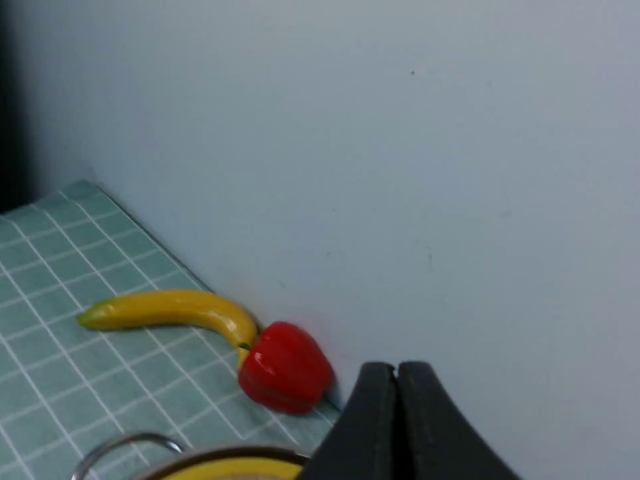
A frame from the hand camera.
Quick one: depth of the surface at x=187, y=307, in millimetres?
694
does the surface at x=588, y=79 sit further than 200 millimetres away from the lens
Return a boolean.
True
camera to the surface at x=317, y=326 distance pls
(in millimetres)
635
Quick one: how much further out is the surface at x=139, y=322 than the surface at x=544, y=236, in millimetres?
298
